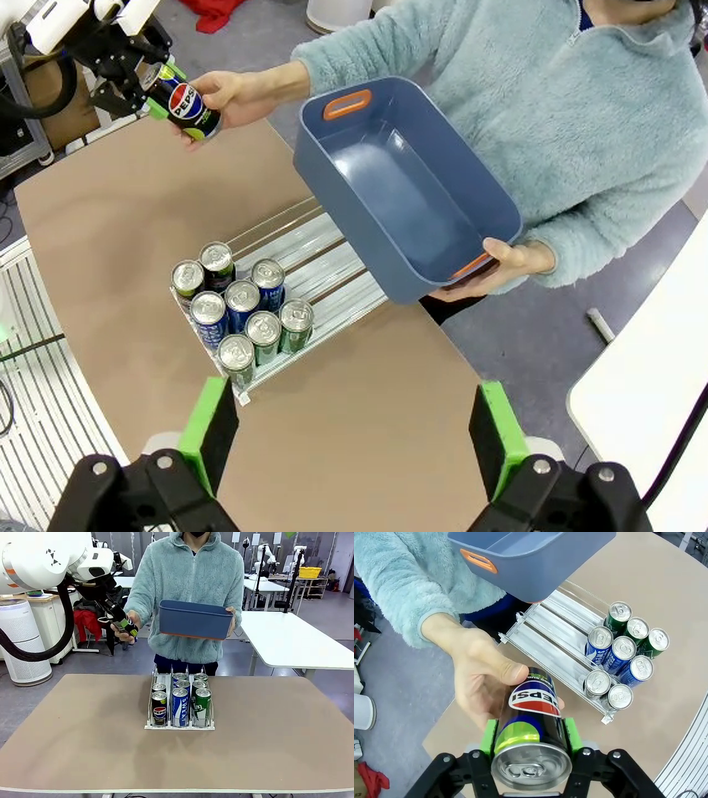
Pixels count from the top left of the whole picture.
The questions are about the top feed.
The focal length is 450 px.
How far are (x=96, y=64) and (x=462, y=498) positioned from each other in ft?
2.756

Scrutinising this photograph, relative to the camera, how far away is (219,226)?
2.755 feet

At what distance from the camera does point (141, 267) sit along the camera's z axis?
2.540ft

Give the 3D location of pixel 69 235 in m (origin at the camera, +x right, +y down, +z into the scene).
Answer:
(-0.573, -0.061, 0.767)

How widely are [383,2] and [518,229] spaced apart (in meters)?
2.570

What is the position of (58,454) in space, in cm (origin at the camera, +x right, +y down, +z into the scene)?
(-59.1, 37.8, 69.5)

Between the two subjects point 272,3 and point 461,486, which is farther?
point 272,3

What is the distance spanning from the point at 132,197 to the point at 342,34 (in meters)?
0.529

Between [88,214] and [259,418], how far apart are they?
1.757ft

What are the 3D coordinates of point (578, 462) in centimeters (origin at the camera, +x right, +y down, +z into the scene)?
(99.9, 87.1, 166.9)

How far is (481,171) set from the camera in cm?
60.2

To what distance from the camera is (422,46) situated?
2.256 ft

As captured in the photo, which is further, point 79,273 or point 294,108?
point 294,108

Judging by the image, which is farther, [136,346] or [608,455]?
[608,455]

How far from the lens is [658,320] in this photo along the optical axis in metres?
0.963

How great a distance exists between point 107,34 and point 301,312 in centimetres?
45.2

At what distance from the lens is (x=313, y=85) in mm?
628

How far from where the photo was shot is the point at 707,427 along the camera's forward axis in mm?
840

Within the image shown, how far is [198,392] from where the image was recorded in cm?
69.7

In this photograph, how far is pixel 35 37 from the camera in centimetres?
30.5

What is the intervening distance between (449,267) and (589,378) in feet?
1.661

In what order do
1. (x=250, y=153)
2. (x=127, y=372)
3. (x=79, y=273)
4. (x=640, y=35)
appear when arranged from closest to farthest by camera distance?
1. (x=640, y=35)
2. (x=127, y=372)
3. (x=79, y=273)
4. (x=250, y=153)

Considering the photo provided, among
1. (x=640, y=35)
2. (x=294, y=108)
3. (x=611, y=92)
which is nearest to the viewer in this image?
(x=640, y=35)
